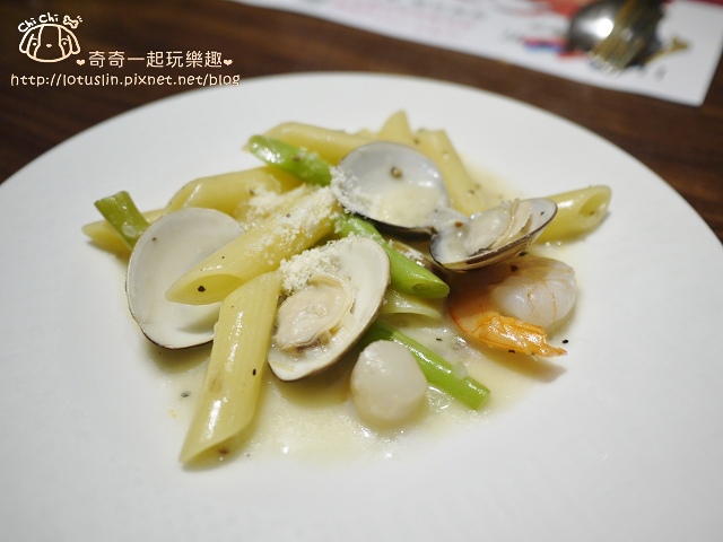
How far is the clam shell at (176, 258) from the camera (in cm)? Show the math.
Opposite edges: (198, 207), (159, 346)
Physical size ≈ 4.4 cm
Size in the image = √((198 - 159)² + (346 - 207)²) = 144 px
Focal length ≈ 590 px
Depth = focal length × physical size / size in the image = 590 × 4.4 / 144 = 18.0 cm
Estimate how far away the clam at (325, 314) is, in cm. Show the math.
Opposite edges: (350, 236), (312, 374)
Physical size ≈ 4.2 cm
Size in the image = √((350 - 312)² + (374 - 236)²) = 143 px
Depth = focal length × physical size / size in the image = 590 × 4.2 / 143 = 17.3 cm
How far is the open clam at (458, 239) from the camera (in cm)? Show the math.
Opposite edges: (333, 170), (531, 243)
Physical size ≈ 7.1 cm
Size in the image = √((531 - 333)² + (243 - 170)²) = 211 px
Depth = focal length × physical size / size in the image = 590 × 7.1 / 211 = 19.9 cm
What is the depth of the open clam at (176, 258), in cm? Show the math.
Opposite edges: (198, 207), (159, 346)
Physical size ≈ 4.4 cm
Size in the image = √((198 - 159)² + (346 - 207)²) = 144 px
Depth = focal length × physical size / size in the image = 590 × 4.4 / 144 = 18.0 cm
